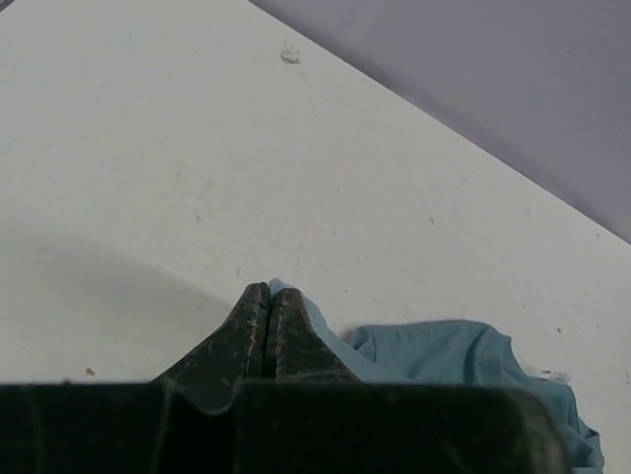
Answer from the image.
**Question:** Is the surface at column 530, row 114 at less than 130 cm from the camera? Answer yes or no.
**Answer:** yes

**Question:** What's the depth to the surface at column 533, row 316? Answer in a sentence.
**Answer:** Seen from the camera, the surface at column 533, row 316 lies at a depth of 62.3 cm.

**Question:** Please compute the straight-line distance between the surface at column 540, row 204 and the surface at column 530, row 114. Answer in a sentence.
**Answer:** A string stretched from the surface at column 540, row 204 to the surface at column 530, row 114 would measure 13.1 cm.

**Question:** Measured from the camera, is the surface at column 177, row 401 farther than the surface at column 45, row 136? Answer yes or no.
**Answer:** no

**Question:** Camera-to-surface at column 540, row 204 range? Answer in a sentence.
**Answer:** Looking through the camera, the surface at column 540, row 204 is about 73.0 cm away.

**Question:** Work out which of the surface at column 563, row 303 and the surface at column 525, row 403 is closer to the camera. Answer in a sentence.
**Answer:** For the surface at column 563, row 303 versus the surface at column 525, row 403, closer to the camera is the surface at column 525, row 403.

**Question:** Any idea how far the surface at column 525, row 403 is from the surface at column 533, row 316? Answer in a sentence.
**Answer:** Measured in 3D, the distance from the surface at column 525, row 403 to the surface at column 533, row 316 is 64.3 cm.

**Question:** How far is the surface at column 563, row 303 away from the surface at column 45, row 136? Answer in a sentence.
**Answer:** Measured in 3D, the distance from the surface at column 563, row 303 to the surface at column 45, row 136 is 62.0 cm.

